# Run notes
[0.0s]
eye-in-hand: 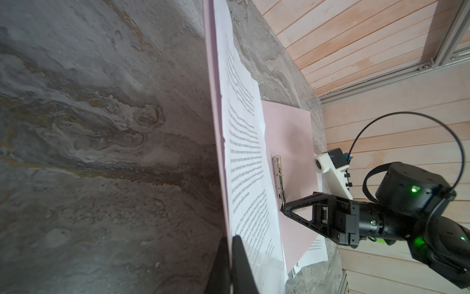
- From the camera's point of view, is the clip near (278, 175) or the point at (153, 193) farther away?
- The clip near (278, 175).
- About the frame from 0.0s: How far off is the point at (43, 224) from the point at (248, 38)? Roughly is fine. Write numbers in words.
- Thirty-five centimetres.
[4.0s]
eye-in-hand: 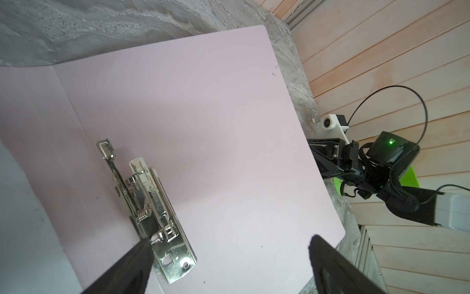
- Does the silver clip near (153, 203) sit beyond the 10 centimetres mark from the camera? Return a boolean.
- True
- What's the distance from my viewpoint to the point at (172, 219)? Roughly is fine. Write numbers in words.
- Fifteen centimetres.
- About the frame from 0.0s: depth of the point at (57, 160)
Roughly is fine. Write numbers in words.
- Ten centimetres.
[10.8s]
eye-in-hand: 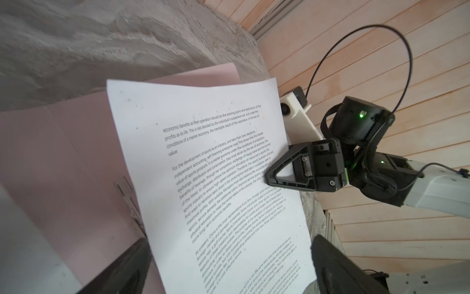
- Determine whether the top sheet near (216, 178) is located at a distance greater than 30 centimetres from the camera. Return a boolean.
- False
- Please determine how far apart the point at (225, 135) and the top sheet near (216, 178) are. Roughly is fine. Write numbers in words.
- Five centimetres.
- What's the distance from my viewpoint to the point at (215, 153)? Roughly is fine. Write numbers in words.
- Eighteen centimetres.
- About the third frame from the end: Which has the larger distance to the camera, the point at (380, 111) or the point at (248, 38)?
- The point at (380, 111).
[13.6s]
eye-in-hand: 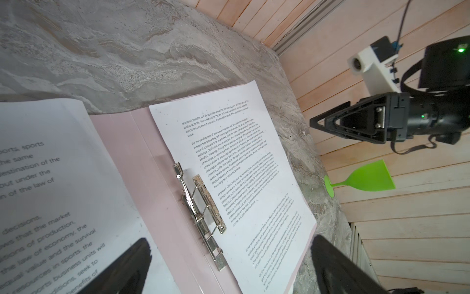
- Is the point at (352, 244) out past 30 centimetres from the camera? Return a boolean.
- True
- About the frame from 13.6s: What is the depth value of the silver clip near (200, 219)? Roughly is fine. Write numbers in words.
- Nineteen centimetres.
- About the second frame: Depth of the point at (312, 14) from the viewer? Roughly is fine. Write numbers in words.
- Fifty-six centimetres.
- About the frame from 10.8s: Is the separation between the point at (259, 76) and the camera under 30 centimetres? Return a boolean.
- False
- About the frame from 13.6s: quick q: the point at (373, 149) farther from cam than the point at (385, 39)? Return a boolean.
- True
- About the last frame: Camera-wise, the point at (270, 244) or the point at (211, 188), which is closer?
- The point at (211, 188).
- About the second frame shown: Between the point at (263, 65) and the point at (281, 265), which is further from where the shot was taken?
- The point at (263, 65).
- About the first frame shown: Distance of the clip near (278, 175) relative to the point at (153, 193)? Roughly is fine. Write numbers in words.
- Twenty-three centimetres.
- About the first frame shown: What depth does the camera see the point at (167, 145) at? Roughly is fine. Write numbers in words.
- Sixteen centimetres.
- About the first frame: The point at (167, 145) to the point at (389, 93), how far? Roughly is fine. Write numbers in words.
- Ninety-one centimetres.
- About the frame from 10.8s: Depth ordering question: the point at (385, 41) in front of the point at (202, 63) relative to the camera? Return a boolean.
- False
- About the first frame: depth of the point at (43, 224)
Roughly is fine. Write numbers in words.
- Nine centimetres.
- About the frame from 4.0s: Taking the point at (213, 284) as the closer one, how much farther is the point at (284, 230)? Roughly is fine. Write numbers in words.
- Six centimetres.
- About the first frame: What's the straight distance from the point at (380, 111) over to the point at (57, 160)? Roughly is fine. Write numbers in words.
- Ninety-six centimetres.
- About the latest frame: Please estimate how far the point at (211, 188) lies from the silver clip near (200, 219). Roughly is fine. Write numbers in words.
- Four centimetres.
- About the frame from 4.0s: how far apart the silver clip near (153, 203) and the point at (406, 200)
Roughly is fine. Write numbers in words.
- Forty-two centimetres.
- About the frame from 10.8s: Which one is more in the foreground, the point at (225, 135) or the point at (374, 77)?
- The point at (225, 135).
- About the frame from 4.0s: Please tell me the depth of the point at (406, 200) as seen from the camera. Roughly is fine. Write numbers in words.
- Thirty centimetres.
